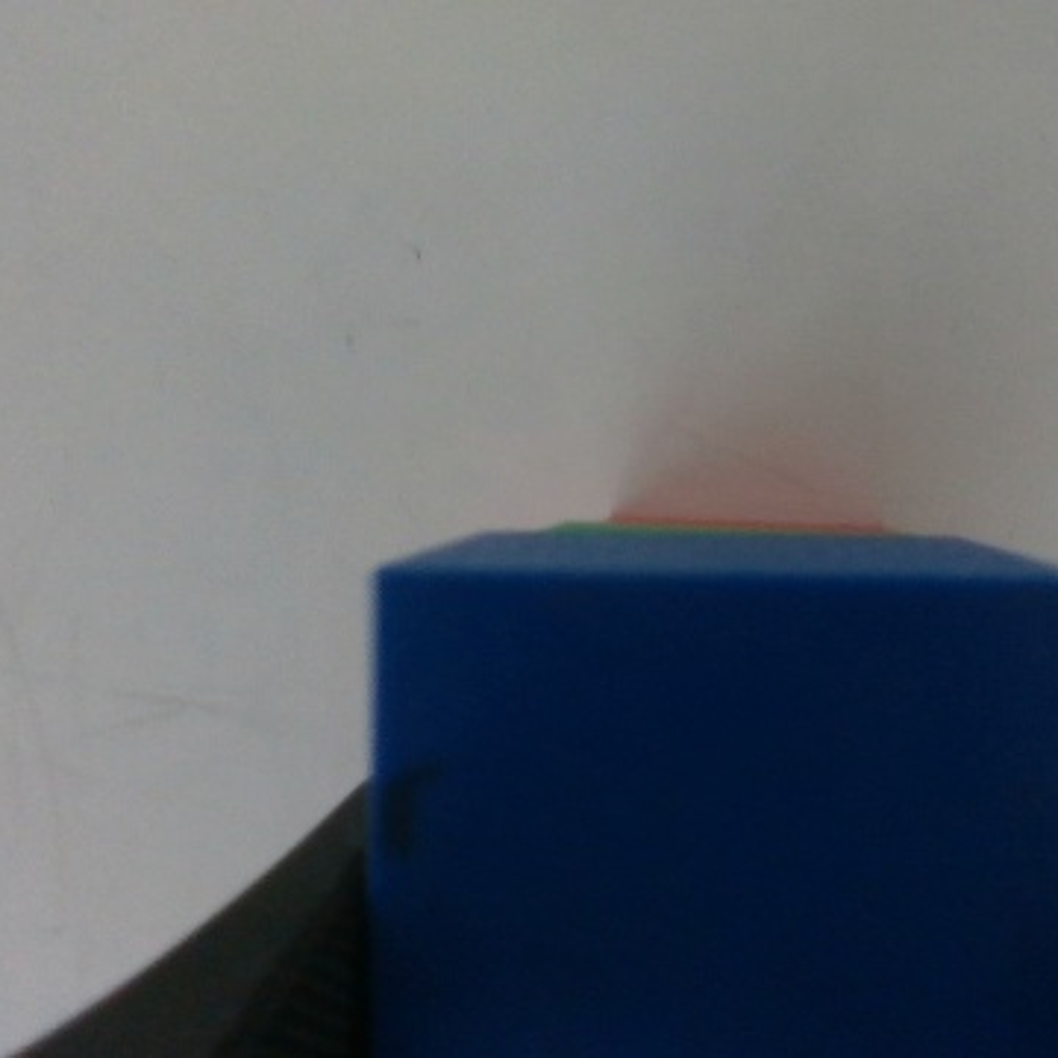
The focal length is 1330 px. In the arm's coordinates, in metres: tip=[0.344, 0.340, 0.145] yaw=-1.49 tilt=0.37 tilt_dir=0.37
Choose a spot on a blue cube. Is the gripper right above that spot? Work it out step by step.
Blue cube: pixel (727, 847)
Where the gripper would land: (721, 880)
Offset right in the image ≈ 0.002 m
Offset up in the image ≈ 0.008 m
Image right, in the arm's axes = (cos(yaw), sin(yaw)) = (cos(-1.49), sin(-1.49)) = (0.081, -0.997)
Image up, in the arm's axes = (-sin(yaw), cos(yaw)) = (0.997, 0.081)
Move = offset right × image right + offset up × image up = 0.002 × (0.081, -0.997) + 0.008 × (0.997, 0.081) = (0.008, -0.001) m
New position = tip + move = (0.344, 0.340) + (0.008, -0.001) = (0.352, 0.339) m
Distance to move = √(0.008² + (-0.001)²) = 0.008 m
Lined up (within 0.02 m)? 0.008 < 0.02, so yes
